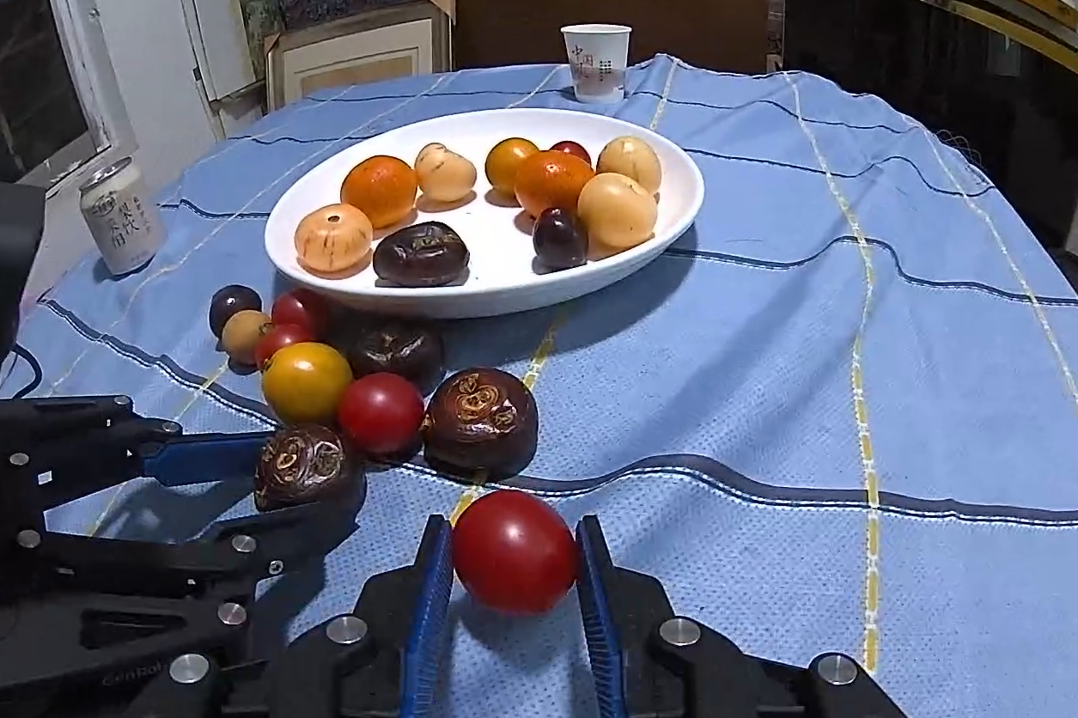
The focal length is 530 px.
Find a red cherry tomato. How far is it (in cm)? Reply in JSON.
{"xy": [514, 550], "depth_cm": 11.5}
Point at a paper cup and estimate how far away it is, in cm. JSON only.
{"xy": [595, 47], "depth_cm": 44.6}
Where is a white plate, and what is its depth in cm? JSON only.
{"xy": [509, 295], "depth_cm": 20.7}
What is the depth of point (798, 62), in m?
0.948
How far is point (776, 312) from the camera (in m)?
0.233
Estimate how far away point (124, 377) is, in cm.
25.4
